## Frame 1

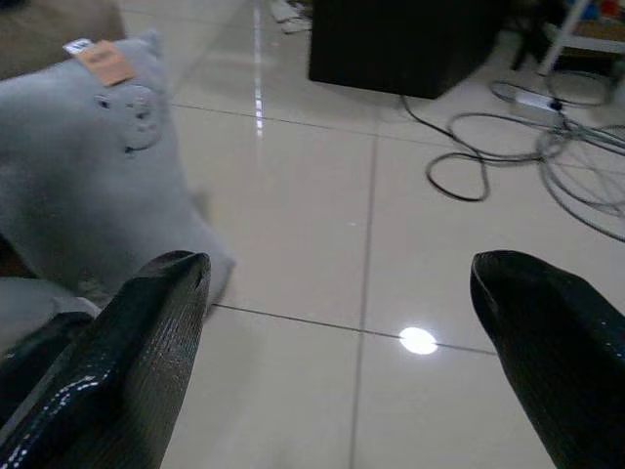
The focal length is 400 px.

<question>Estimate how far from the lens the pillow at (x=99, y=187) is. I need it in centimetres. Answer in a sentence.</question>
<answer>The distance between the lens and the pillow at (x=99, y=187) is 43.1 centimeters.</answer>
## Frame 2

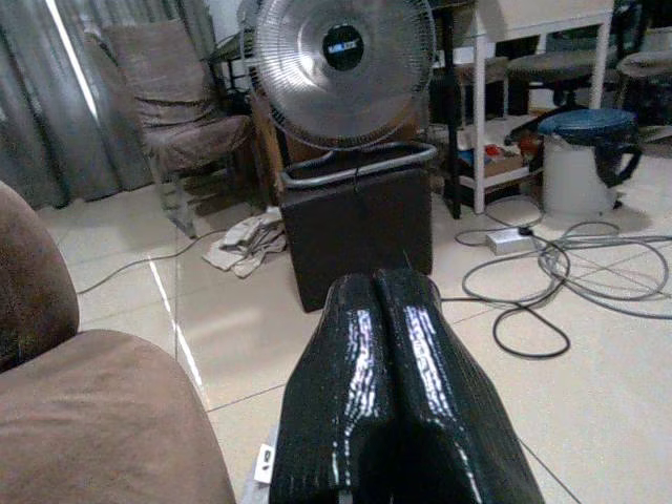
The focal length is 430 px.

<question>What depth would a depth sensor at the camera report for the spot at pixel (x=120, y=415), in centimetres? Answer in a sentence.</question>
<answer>The spot at pixel (x=120, y=415) appears at a camera distance of 38.3 centimeters.</answer>
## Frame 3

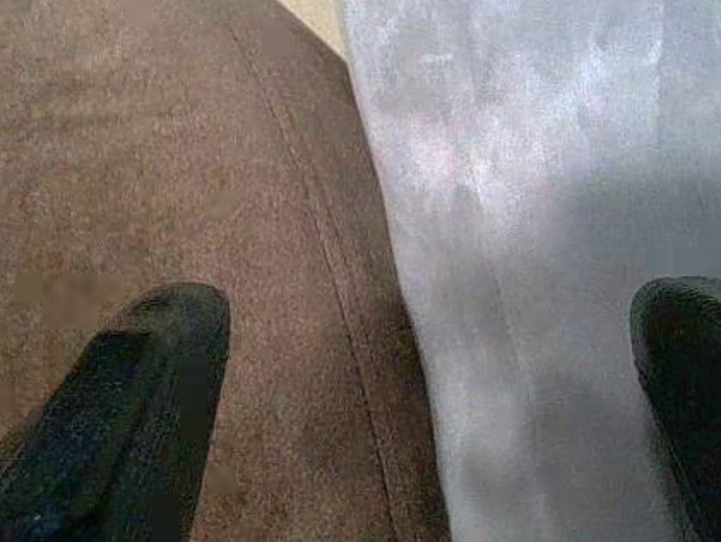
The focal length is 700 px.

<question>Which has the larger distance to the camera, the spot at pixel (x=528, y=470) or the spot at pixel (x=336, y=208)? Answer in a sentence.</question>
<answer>Of the spot at pixel (x=528, y=470) and the spot at pixel (x=336, y=208), the one with the larger depth is the spot at pixel (x=336, y=208).</answer>
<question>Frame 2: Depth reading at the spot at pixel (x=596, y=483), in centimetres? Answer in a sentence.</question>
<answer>The spot at pixel (x=596, y=483) lies at roughly 61.0 centimeters from the camera.</answer>
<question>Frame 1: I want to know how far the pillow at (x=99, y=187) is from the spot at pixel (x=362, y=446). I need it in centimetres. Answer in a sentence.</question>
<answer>As the crow flies, the pillow at (x=99, y=187) to the spot at pixel (x=362, y=446) is 44.6 centimeters.</answer>
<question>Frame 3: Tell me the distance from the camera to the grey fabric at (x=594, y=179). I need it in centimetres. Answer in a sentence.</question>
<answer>The grey fabric at (x=594, y=179) sits 12.1 centimeters from the camera.</answer>
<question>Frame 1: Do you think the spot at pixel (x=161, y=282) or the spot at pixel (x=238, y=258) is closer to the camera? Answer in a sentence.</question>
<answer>Depth-wise, of the spot at pixel (x=161, y=282) and the spot at pixel (x=238, y=258), the nearer is the spot at pixel (x=161, y=282).</answer>
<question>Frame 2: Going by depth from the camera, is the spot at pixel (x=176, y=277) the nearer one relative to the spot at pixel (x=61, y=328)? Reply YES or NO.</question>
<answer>NO</answer>
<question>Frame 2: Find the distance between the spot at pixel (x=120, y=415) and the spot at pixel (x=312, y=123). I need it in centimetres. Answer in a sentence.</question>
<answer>The vector from the spot at pixel (x=120, y=415) to the spot at pixel (x=312, y=123) has a length of 78.2 centimeters.</answer>
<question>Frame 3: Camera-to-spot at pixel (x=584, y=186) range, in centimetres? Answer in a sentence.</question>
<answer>The distance between the lens and the spot at pixel (x=584, y=186) is 12.2 centimeters.</answer>
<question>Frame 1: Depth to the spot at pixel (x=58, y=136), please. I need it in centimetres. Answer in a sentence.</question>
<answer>The picture puts the spot at pixel (x=58, y=136) at a depth of 39.2 centimeters.</answer>
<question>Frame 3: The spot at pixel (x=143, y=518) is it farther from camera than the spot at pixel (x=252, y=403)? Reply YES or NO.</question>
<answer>NO</answer>
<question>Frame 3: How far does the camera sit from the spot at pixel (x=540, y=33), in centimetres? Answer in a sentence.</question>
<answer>From the lens, the spot at pixel (x=540, y=33) is about 13.2 centimeters away.</answer>
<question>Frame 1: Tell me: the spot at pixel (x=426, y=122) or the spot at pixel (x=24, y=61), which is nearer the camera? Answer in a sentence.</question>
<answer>In the depth comparison of the spot at pixel (x=426, y=122) and the spot at pixel (x=24, y=61), the closer one is the spot at pixel (x=24, y=61).</answer>
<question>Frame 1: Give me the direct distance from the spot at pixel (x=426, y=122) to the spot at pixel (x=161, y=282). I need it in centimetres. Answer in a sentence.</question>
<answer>The spot at pixel (x=426, y=122) and the spot at pixel (x=161, y=282) sit about 102.9 centimeters from each other.</answer>
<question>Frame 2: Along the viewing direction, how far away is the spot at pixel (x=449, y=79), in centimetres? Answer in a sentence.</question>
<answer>The range from the camera to the spot at pixel (x=449, y=79) is 127.8 centimeters.</answer>
